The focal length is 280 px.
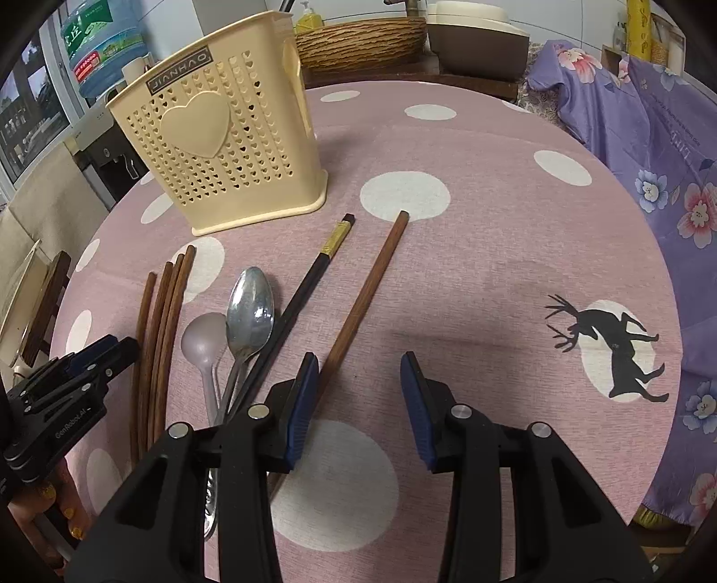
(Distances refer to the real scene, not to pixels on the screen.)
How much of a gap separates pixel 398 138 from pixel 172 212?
276 mm

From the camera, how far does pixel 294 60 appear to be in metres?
0.14

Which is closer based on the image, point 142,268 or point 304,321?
point 304,321

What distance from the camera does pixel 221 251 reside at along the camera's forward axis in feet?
0.67

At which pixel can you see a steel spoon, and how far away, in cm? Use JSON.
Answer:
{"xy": [248, 310], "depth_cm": 14.9}

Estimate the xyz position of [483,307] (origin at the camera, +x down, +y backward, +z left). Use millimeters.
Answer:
(10, -144, -69)

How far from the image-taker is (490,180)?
0.679ft

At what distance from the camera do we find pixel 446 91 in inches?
14.37

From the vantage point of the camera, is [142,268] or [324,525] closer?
[324,525]

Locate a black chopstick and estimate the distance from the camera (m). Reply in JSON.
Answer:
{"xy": [300, 296], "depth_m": 0.161}

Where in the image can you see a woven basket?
(359, 40)

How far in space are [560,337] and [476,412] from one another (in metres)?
0.10

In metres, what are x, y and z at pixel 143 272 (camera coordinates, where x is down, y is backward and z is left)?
(-0.017, -0.213, 0.216)

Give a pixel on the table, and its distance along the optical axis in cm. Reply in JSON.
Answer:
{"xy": [493, 251], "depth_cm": 16.4}

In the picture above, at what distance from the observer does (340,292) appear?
164 mm

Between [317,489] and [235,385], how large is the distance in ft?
0.24

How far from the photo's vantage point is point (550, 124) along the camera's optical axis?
27.2cm

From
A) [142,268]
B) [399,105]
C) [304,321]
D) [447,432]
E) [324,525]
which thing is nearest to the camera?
[447,432]

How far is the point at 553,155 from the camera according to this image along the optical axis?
8.88 inches

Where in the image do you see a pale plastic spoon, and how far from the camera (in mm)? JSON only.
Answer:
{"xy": [201, 341], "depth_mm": 158}

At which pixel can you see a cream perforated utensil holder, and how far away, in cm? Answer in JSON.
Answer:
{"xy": [224, 148], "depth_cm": 15.7}

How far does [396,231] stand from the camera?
7.15 inches

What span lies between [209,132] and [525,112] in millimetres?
421
